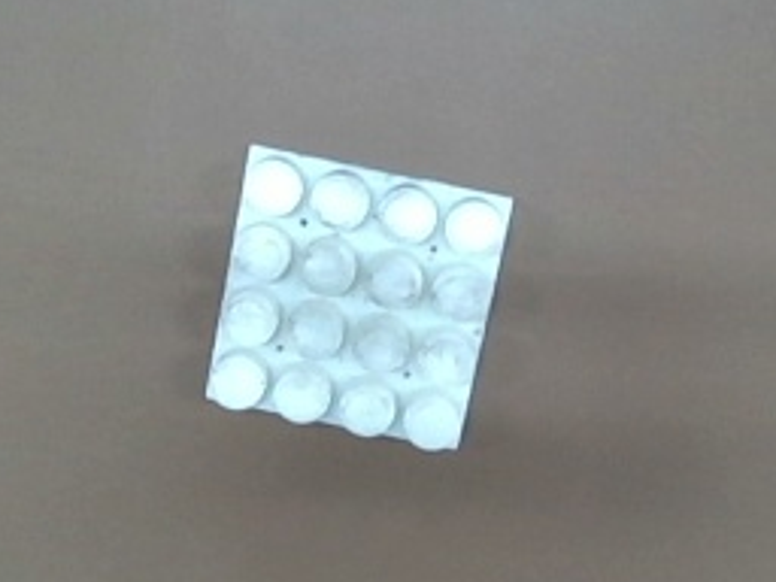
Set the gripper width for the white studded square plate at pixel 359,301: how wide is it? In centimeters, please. Probably around 12.6 centimeters.
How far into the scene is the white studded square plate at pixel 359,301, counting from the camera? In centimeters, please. About 56.2 centimeters.
